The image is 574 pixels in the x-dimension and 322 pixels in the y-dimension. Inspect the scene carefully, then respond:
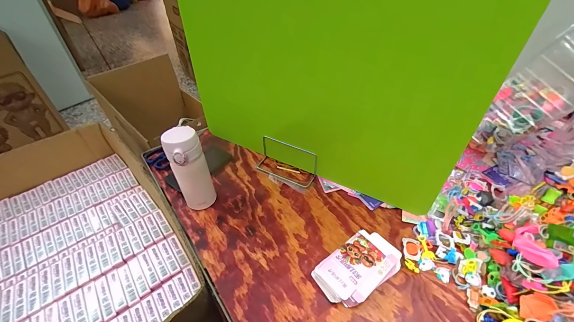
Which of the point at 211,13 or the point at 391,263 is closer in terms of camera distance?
the point at 391,263

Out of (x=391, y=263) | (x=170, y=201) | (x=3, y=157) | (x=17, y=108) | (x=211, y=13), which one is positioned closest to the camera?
(x=391, y=263)

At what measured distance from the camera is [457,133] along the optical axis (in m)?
0.460

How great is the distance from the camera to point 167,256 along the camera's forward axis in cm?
58.6

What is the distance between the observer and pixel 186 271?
0.559 meters

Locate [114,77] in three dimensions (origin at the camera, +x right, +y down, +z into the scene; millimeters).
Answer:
(-596, -289, 928)

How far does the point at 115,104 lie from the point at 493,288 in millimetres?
1144

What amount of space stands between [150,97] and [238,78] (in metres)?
0.645

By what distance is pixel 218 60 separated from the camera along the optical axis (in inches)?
23.28

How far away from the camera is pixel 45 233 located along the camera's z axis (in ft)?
2.367

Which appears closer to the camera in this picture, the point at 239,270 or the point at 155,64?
the point at 239,270

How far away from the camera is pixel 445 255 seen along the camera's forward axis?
1.683ft

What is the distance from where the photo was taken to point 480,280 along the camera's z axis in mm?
480

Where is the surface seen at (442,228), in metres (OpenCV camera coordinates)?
(0.320, 0.140, 0.553)

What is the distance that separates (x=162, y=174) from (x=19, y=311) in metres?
0.364

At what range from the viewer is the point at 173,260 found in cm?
58.0

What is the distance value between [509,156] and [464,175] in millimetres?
152

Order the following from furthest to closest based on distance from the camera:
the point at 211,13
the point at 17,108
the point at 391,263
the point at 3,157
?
the point at 17,108 → the point at 3,157 → the point at 211,13 → the point at 391,263

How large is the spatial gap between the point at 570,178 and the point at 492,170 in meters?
0.189

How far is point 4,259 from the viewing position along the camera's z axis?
26.18 inches

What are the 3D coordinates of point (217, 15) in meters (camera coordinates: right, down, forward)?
(-0.141, -0.293, 0.541)

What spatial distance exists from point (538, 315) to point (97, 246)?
83.0cm

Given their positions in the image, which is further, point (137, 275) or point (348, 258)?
point (137, 275)
